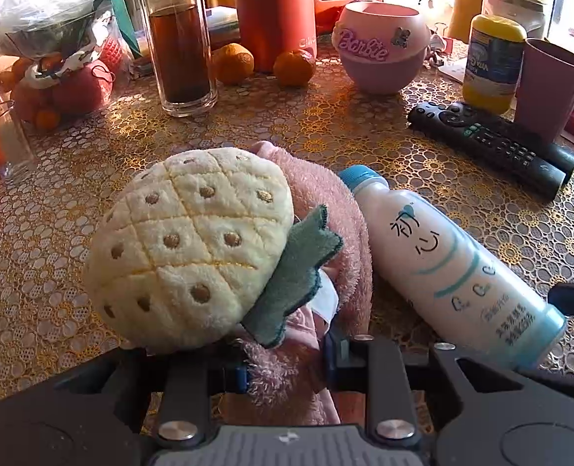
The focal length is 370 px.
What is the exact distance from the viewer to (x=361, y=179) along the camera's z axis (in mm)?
218

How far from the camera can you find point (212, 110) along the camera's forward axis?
38.7 cm

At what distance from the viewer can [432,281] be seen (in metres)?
0.170

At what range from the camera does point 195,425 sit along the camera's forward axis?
6.1 cm

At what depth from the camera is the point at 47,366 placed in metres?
0.183

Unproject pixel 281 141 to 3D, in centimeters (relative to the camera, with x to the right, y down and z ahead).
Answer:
(-0.5, -8.4, 33.3)

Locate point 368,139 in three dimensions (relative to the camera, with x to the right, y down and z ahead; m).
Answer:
(0.074, -0.086, 0.328)

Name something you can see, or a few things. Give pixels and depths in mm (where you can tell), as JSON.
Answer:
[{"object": "cream pineapple-patterned bun", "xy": [192, 244], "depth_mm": 91}, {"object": "pink plush slipper", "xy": [340, 219]}, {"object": "fruit bag", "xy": [53, 66], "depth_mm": 360}]

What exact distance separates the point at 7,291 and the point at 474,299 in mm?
310

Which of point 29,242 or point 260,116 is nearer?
point 29,242

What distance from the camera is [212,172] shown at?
0.102 meters

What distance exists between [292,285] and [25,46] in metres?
0.433

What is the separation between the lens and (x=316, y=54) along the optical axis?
0.496 m

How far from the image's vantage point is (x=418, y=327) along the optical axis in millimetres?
197

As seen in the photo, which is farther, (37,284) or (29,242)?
(29,242)

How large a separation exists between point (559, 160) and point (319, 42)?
39.8 centimetres

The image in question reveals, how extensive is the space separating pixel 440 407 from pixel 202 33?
38.2cm

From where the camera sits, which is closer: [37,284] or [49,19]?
[37,284]
